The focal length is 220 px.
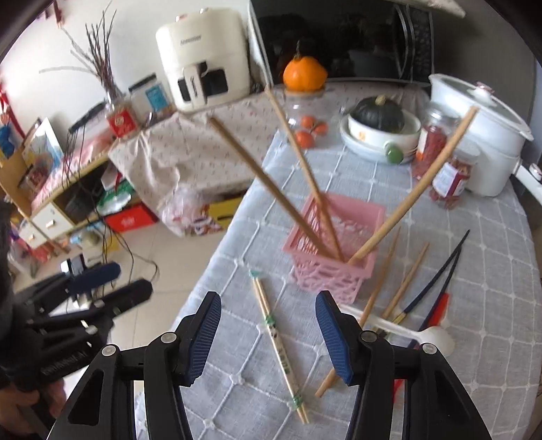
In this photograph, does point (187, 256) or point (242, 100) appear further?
point (187, 256)

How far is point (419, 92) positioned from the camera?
1.455 feet

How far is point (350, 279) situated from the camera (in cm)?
17.5

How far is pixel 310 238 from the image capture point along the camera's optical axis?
192mm

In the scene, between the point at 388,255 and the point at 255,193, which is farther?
the point at 255,193

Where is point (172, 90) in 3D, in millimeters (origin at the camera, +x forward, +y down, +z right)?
(483, -373, -273)

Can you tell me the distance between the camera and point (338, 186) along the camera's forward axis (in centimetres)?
34.8

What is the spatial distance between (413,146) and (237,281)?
36.6cm

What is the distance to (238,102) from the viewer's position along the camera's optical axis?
0.509m

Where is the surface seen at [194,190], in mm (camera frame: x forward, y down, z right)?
(597, -89, -222)

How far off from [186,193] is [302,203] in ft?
1.260

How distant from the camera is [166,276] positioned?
685 mm

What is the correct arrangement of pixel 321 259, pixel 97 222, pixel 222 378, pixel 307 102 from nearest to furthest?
pixel 321 259, pixel 222 378, pixel 307 102, pixel 97 222

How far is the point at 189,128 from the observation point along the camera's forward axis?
0.534m

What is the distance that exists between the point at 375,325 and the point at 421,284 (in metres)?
0.086

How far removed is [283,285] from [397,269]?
0.493ft

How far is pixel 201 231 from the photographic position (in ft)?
2.465

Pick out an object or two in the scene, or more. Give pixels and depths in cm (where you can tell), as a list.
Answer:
- glass jar (308,120)
- grey checked tablecloth (475,350)
- bowl (382,135): 31.2 cm
- white cooker (485,134)
- pink basket (333,253)
